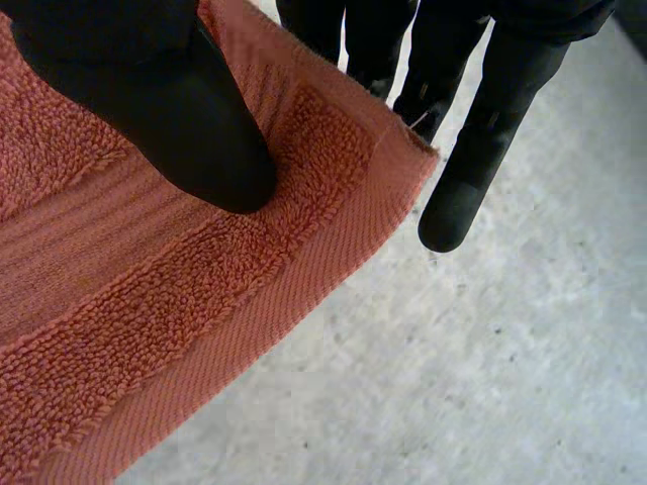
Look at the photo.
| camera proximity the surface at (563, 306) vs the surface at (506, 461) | the surface at (506, 461) |
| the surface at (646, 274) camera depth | 84.9 cm |
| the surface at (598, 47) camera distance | 98.2 cm |
